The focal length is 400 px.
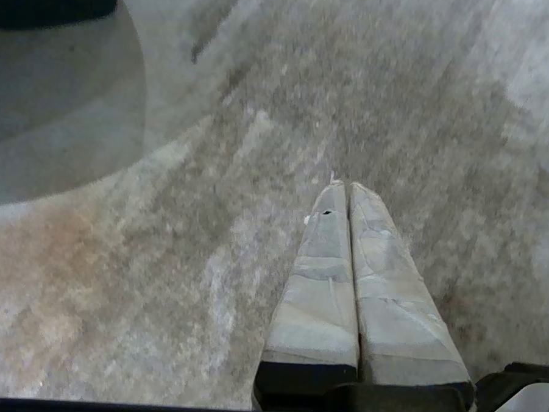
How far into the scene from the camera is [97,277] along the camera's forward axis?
647 millimetres

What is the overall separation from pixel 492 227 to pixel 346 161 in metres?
0.27

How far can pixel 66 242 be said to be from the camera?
0.67 meters

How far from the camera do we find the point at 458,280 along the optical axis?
61.8cm

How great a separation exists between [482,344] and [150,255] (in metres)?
0.55

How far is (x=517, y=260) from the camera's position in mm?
622

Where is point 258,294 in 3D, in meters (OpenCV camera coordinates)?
(-0.024, 0.140, 0.628)

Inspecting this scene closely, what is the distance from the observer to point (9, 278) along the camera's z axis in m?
0.65

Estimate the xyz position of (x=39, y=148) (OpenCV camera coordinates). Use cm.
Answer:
(-40.1, -9.8, 71.4)

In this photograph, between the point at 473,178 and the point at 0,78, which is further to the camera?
the point at 0,78

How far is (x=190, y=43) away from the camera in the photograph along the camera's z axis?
2.489ft

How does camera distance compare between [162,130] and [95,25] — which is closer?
[162,130]

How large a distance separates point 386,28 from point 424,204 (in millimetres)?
355

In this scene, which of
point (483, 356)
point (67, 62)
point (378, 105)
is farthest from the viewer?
point (67, 62)

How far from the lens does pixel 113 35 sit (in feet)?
2.53

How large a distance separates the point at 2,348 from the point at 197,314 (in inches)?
11.59

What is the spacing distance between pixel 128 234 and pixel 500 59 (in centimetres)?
74.7

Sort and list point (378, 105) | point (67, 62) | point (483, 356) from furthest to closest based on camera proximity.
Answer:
point (67, 62), point (378, 105), point (483, 356)

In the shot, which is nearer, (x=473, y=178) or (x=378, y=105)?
(x=473, y=178)

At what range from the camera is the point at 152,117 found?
0.72 metres

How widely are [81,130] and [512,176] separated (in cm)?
75.9

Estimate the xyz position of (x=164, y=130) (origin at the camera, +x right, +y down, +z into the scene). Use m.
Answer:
(-0.191, -0.131, 0.712)

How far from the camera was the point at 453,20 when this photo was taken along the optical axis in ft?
2.46
